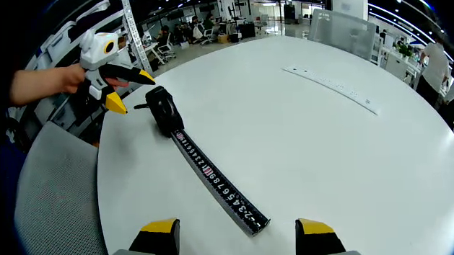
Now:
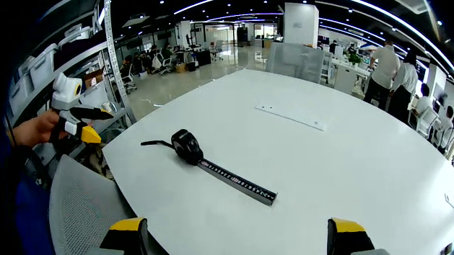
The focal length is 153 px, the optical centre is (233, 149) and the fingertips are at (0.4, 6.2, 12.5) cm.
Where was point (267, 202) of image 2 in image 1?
[247, 231]
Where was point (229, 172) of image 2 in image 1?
[205, 156]
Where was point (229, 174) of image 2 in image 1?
[203, 159]
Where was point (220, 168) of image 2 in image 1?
[195, 147]
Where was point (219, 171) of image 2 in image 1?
[191, 151]
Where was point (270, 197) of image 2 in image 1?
[255, 223]
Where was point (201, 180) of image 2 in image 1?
[166, 159]
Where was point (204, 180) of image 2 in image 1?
[170, 160]
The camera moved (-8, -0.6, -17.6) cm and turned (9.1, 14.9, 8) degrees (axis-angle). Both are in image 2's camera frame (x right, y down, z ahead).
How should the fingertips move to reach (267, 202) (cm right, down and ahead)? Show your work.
In image 1: (247, 231)
Lens distortion: significant, but it mostly cancels in the depth
With the camera's turn undone = (247, 231) rotated by (-9.1, -14.9, -8) degrees = (221, 265)
Disparity in y = 265 − 202 = 63 px
Pixels from centre = 265 − 149 = 116 px
Depth = (focal length × move down − pixels from centre × move ahead) / disparity = (153 × (-0.6) − 116 × (-17.6)) / 63 = (-91.8 − (-2041.6)) / 63 = 1949.8 / 63 = 30.9 cm
Right of the camera ≈ 7.3 cm
Down from the camera ≈ 11.5 cm
Offset = (right, down, depth) − fingertips = (7.3, 11.5, 30.9) − (0.4, 6.2, 12.5) = (6.9, 5.3, 18.4) cm
Between the fingers? no
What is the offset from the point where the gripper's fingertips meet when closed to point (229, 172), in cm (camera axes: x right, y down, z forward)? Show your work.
In image 1: (205, 156)
Lens distortion: small
With the camera's turn undone = (205, 156) rotated by (-9.1, -14.9, -8) degrees = (163, 190)
Disparity in x = 163 − 229 = -66 px
Pixels from centre = 163 − 233 = -70 px
Depth = (focal length × move right − pixels from centre × move ahead) / disparity = (153 × (-8) − (-70) × (-17.6)) / (-66) = (-1224 − 1232) / (-66) = -2456 / (-66) = 37.2 cm
Right of the camera = (x − centre x) × depth / focal length = (229 − 233) × 37.2 / 153 = -1.0 cm
Down from the camera = (y − centre y) × depth / focal length = (172 − 149) × 37.2 / 153 = 5.6 cm
Offset = (right, down, depth) − fingertips = (-1.0, 5.6, 37.2) − (0.4, 6.2, 12.5) = (-1.4, -0.6, 24.7) cm
Between the fingers? no
